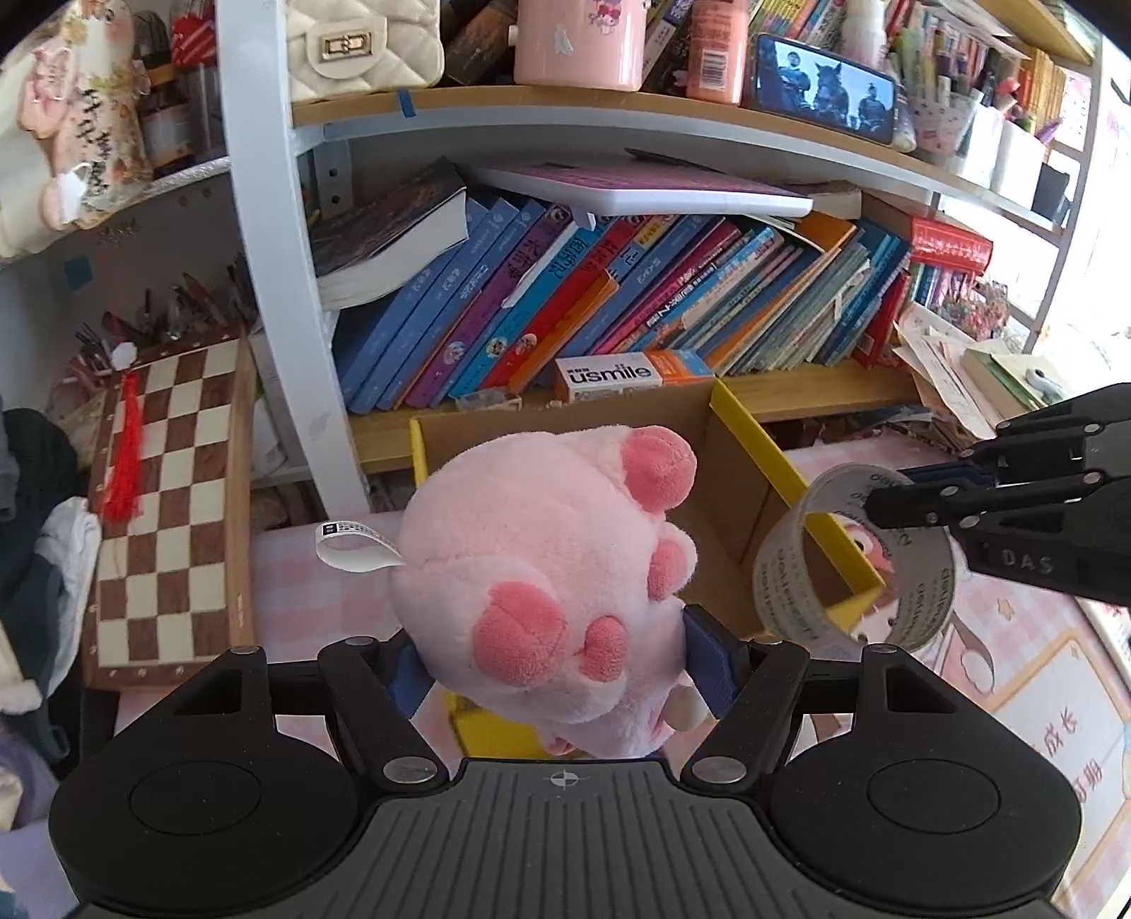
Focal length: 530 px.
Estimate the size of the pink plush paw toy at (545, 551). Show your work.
True size: about 7.1 cm
Edges: (522, 722), (562, 433)
Apparent size = sqrt((562 - 522)^2 + (722 - 433)^2) = 292 px
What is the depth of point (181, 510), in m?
0.305
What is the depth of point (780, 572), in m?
0.192
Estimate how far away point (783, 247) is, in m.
0.485
